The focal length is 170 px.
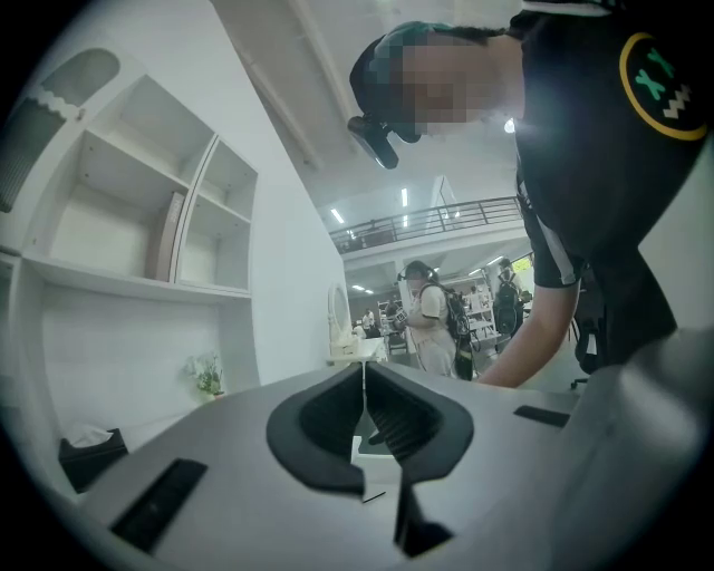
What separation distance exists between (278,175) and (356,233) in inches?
129.10

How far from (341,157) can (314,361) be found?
4279 mm

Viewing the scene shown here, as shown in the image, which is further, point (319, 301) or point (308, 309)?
point (319, 301)

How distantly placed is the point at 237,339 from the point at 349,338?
1.74 meters

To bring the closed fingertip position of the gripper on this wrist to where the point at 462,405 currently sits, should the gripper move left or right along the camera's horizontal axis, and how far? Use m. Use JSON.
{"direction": "right", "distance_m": 0.029}

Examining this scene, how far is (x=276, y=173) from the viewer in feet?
4.45

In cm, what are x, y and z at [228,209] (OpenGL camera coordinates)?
(-50.1, 28.6, -52.0)

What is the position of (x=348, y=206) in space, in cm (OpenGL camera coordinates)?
(-26.6, 204.8, -425.7)

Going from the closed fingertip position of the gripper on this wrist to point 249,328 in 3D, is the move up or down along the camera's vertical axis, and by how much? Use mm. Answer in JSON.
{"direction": "down", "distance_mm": 124}

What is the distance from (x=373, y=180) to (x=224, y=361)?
4460 millimetres

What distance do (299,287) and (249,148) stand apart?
1.22 meters

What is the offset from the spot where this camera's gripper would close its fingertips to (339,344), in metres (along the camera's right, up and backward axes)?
(-0.222, -0.637, -1.728)

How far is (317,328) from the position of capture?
1660 millimetres

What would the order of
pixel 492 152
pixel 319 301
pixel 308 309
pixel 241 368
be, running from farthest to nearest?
1. pixel 492 152
2. pixel 319 301
3. pixel 308 309
4. pixel 241 368

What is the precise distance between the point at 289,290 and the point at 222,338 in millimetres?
712

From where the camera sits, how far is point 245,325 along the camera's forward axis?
588 millimetres

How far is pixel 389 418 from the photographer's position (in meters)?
0.07

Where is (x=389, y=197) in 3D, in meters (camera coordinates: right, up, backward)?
(0.823, 2.253, -4.109)

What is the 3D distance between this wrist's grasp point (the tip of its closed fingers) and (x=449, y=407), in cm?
6.8

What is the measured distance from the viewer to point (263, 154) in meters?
1.14

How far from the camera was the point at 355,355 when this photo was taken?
1766 millimetres

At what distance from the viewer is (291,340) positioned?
1.16 meters

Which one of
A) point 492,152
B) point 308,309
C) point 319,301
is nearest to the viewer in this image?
point 308,309

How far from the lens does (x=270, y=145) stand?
126.9cm

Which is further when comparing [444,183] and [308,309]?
[444,183]

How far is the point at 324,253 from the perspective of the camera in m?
2.44

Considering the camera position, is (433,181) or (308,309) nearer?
(308,309)
